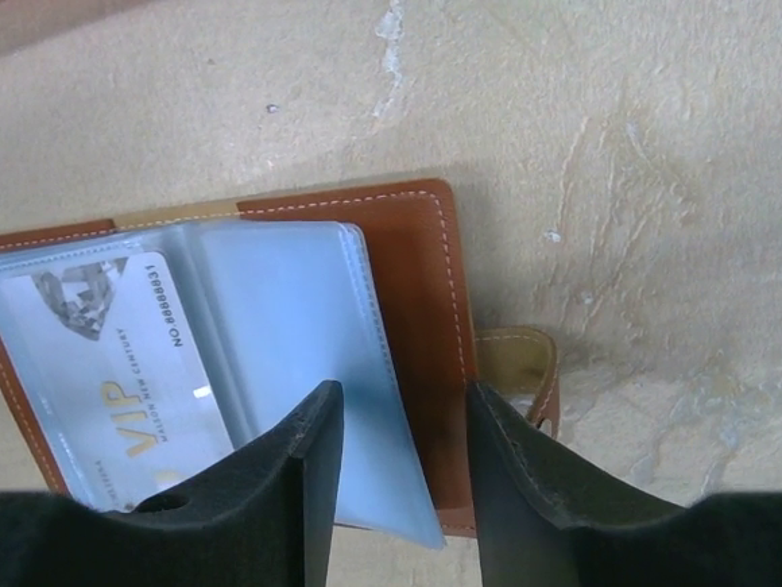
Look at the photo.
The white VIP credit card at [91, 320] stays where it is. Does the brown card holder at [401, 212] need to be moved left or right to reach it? left
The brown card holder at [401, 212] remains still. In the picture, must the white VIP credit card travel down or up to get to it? up
